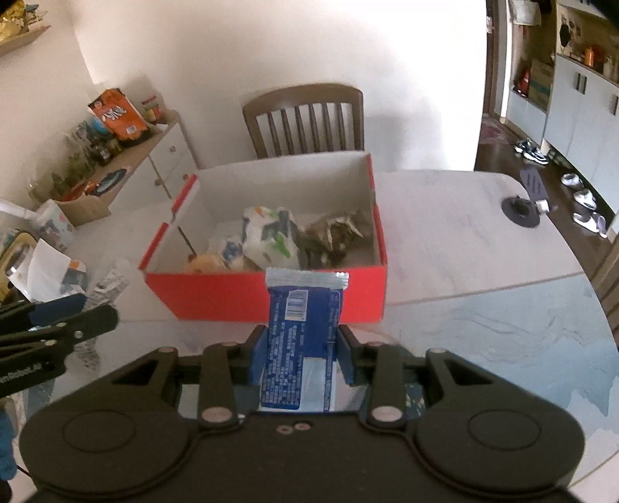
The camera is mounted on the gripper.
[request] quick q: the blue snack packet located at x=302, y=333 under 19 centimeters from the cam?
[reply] Yep.
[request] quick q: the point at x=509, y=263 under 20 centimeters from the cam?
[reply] Nope.
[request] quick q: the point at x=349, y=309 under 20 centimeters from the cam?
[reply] Nope.
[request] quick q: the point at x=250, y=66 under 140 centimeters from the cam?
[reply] Yep.
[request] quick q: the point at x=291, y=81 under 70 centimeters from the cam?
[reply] Nope.
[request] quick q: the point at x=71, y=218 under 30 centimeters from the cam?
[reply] Nope.
